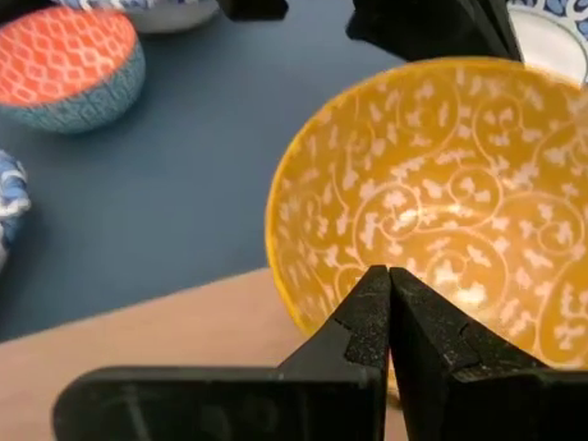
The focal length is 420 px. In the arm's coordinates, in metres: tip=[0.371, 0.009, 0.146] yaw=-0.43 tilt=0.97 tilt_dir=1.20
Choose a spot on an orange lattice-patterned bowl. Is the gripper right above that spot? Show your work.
Orange lattice-patterned bowl: at (471, 174)
Where the gripper would land: (391, 400)
Gap right in the image ≈ 0.035 m
Gap up in the image ≈ 0.059 m
Image right, in the arm's axes = (cos(yaw), sin(yaw)) = (cos(-0.43), sin(-0.43)) = (0.909, -0.417)
Image up, in the arm's axes = (-sin(yaw), cos(yaw)) = (0.417, 0.909)
Move = gap right × image right + gap up × image up = 0.035 × (0.909, -0.417) + 0.059 × (0.417, 0.909) = (0.056, 0.039) m
Target = tip + move = (0.371, 0.009) + (0.056, 0.039) = (0.427, 0.048) m
Distance to move = √(0.056² + 0.039²) = 0.068 m
Lined up (within 0.02 m)? 0.068 ≥ 0.02, so no
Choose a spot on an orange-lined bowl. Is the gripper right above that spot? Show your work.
Orange-lined bowl: at (56, 68)
Where the gripper would land: (391, 400)
Gap right in the image ≈ -0.279 m
Gap up in the image ≈ 0.261 m
Image right, in the arm's axes = (cos(yaw), sin(yaw)) = (cos(-0.43), sin(-0.43)) = (0.909, -0.417)
Image up, in the arm's axes = (-sin(yaw), cos(yaw)) = (0.417, 0.909)
Move = gap right × image right + gap up × image up = -0.279 × (0.909, -0.417) + 0.261 × (0.417, 0.909) = (-0.145, 0.354) m
Target = tip + move = (0.371, 0.009) + (-0.145, 0.354) = (0.226, 0.363) m
Distance to move = √((-0.145)² + 0.354²) = 0.383 m
Lined up (within 0.02 m)? 0.383 ≥ 0.02, so no
